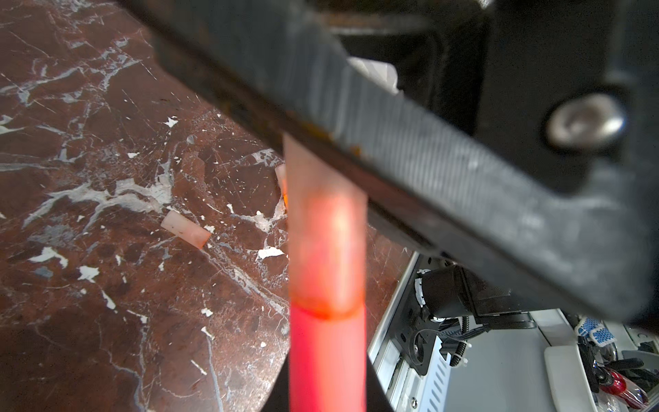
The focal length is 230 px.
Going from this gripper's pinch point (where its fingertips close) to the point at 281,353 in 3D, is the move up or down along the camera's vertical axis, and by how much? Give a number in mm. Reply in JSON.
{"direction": "down", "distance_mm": 75}

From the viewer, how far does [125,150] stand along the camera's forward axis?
0.200 metres

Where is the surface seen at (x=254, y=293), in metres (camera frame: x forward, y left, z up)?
(0.217, 0.069, -0.077)

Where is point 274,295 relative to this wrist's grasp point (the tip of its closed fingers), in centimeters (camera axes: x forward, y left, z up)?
(13.3, 5.2, -3.2)

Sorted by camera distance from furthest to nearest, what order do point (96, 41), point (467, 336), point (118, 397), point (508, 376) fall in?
1. point (508, 376)
2. point (467, 336)
3. point (96, 41)
4. point (118, 397)

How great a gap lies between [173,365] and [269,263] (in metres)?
0.102

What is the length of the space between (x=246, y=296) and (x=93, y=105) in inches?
8.02

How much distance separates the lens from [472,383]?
347 millimetres

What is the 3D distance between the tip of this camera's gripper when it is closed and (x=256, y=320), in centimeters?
14.0

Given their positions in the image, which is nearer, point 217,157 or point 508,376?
point 217,157

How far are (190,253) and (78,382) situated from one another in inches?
3.56

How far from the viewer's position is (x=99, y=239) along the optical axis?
0.552ft

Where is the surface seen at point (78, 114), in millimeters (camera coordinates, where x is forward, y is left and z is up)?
(190, 205, 70)

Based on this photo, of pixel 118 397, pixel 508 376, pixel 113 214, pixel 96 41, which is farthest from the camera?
pixel 508 376

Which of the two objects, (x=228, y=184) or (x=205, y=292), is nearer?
(x=205, y=292)

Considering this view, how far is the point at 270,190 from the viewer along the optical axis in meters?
0.272

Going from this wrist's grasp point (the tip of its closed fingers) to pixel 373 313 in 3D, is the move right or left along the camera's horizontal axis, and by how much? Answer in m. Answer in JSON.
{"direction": "right", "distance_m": 0.057}

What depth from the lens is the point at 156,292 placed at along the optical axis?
175mm

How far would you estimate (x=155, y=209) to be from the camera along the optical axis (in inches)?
7.71

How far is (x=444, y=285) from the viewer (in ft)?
1.012

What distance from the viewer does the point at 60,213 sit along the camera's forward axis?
161mm

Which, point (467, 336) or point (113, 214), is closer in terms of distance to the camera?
point (113, 214)

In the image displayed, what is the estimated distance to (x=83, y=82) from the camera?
0.660 feet

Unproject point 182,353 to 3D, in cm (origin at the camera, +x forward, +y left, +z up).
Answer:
(17.1, 10.8, -10.2)

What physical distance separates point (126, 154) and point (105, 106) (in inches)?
1.82

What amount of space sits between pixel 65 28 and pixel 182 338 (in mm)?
277
